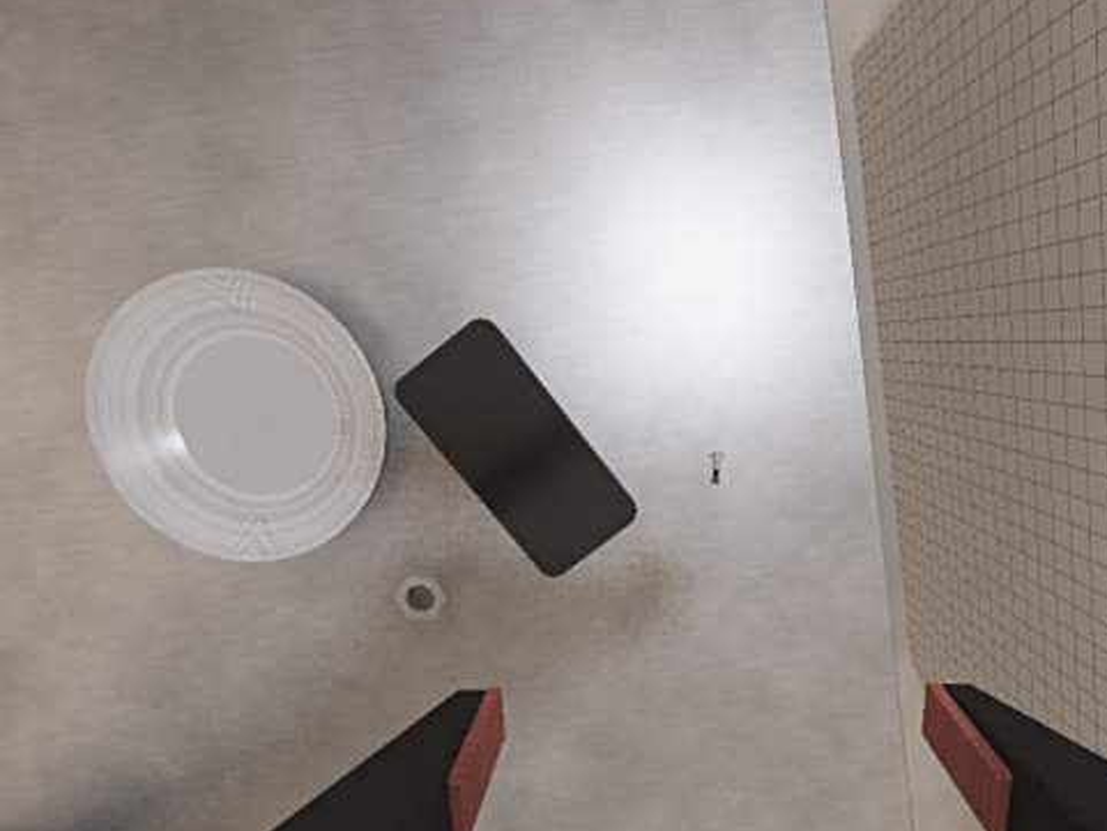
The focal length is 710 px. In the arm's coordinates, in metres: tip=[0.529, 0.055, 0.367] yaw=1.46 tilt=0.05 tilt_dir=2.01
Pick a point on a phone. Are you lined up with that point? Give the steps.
Phone: at (516, 447)
Spot straight below the gripper: (649, 455)
Offset right in the image ≈ -0.074 m
Offset up in the image ≈ 0.008 m
Image right, in the arm's axes = (cos(yaw), sin(yaw)) = (cos(1.46), sin(1.46)) = (0.111, 0.994)
Image up, in the arm's axes = (-sin(yaw), cos(yaw)) = (-0.994, 0.111)
Move = offset right · image right + offset up · image up = -0.074 · (0.111, 0.994) + 0.008 · (-0.994, 0.111) = (-0.016, -0.073) m
Target = tip + move = (0.529, 0.055) + (-0.016, -0.073) = (0.513, -0.018) m
Length of the move = √((-0.016)² + (-0.073)²) = 0.075 m
Lined up (within 0.02 m)? 0.075 ≥ 0.02, so no
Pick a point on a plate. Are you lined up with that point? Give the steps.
Plate: at (235, 415)
Spot straight below the gripper: (649, 455)
Offset right in the image ≈ -0.228 m
Offset up in the image ≈ 0.029 m
Image right, in the arm's axes = (cos(yaw), sin(yaw)) = (cos(1.46), sin(1.46)) = (0.111, 0.994)
Image up, in the arm's axes = (-sin(yaw), cos(yaw)) = (-0.994, 0.111)
Move = offset right · image right + offset up · image up = -0.228 · (0.111, 0.994) + 0.029 · (-0.994, 0.111) = (-0.054, -0.223) m
Target = tip + move = (0.529, 0.055) + (-0.054, -0.223) = (0.475, -0.168) m
Length of the move = √((-0.054)² + (-0.223)²) = 0.229 m
Lined up (within 0.02 m)? 0.229 ≥ 0.02, so no
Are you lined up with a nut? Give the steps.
Nut: at (415, 606)
Spot straight below the gripper: (649, 455)
Offset right in the image ≈ -0.139 m
Offset up in the image ≈ -0.084 m
Image right, in the arm's axes = (cos(yaw), sin(yaw)) = (cos(1.46), sin(1.46)) = (0.111, 0.994)
Image up, in the arm's axes = (-sin(yaw), cos(yaw)) = (-0.994, 0.111)
Move = offset right · image right + offset up · image up = -0.139 · (0.111, 0.994) + (-0.084) · (-0.994, 0.111) = (0.068, -0.147) m
Target = tip + move = (0.529, 0.055) + (0.068, -0.147) = (0.597, -0.092) m
Length of the move = √(0.068² + (-0.147)²) = 0.162 m
Lined up (within 0.02 m)? 0.162 ≥ 0.02, so no
